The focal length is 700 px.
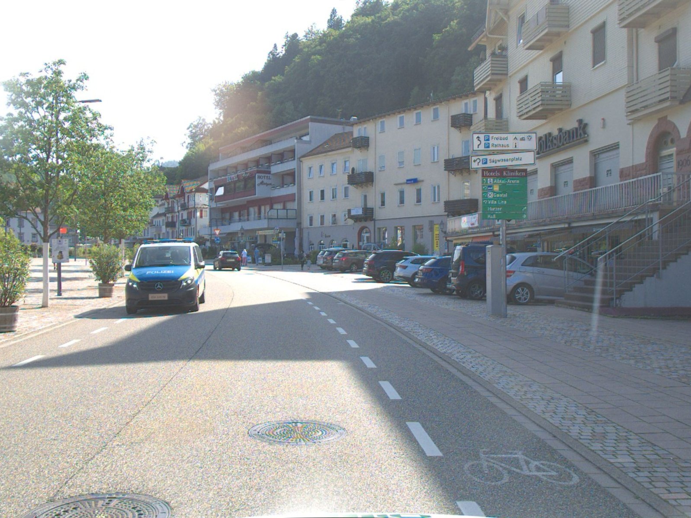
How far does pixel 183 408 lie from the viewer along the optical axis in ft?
22.7

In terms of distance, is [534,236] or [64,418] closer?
[64,418]

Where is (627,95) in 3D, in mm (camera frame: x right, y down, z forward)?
(10272, -5694, 25471)

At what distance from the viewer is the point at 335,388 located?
26.7 feet

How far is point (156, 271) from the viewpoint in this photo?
19.0 m

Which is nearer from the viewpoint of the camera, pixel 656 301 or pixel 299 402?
pixel 299 402

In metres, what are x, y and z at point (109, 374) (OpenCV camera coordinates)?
(-3.08, 1.44, 9.07)

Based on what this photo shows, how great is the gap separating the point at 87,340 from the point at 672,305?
14.0 meters

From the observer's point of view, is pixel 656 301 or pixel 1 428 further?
pixel 656 301

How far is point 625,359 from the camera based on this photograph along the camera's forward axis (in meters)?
10.3

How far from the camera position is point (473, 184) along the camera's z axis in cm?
6298

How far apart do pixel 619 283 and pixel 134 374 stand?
44.3 feet

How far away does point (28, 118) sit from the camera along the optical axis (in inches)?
811

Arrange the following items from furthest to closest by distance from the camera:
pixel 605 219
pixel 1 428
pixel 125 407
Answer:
pixel 605 219
pixel 125 407
pixel 1 428

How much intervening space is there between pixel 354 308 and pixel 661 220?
30.0 feet

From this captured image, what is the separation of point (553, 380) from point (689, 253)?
433 inches

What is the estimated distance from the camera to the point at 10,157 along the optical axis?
19898 mm

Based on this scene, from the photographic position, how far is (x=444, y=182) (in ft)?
216

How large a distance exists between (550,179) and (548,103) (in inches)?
163

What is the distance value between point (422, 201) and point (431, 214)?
6.33ft

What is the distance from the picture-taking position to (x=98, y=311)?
20.8 m

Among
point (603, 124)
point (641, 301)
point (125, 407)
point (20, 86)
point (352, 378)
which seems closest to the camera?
point (125, 407)

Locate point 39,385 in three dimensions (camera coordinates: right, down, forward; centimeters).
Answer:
(-373, 147, 847)
